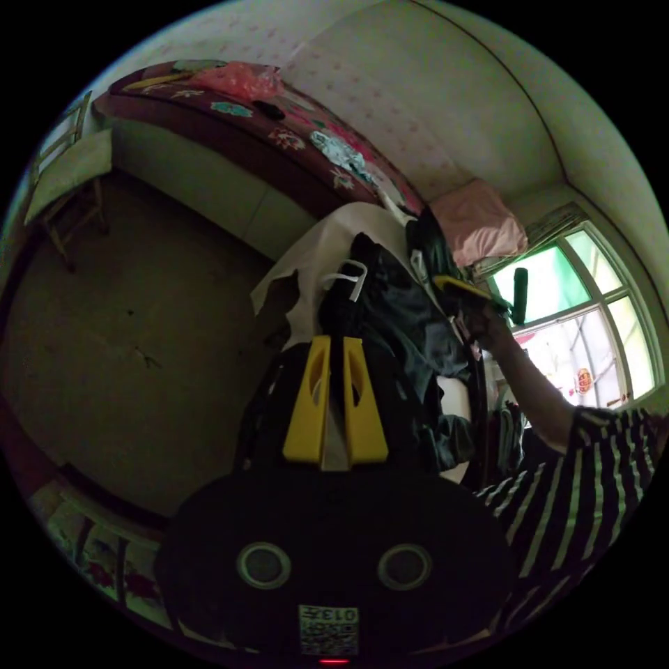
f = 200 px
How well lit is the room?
The room is dim, with most of the light coming from the bright window on the right.
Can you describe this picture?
A fisheye view of a dim room shows a gripper with yellow jaws over a pile of dark clothing, with a person's arm holding a tool near a bright window, a flowered covering along the wall and a chair to the left.
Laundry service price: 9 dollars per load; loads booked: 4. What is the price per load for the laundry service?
The laundry service costs 9 dollars per load.
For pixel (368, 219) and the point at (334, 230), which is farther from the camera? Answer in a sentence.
Checking pixel (368, 219) against the point at (334, 230), the farther from the camera turns out to be pixel (368, 219).
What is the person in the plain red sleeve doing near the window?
The sleeve is dark with light stripes, not plain red; they're holding a yellow and black tool.
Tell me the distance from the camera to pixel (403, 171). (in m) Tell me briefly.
Looking through the camera, pixel (403, 171) is about 2.047 metres away.
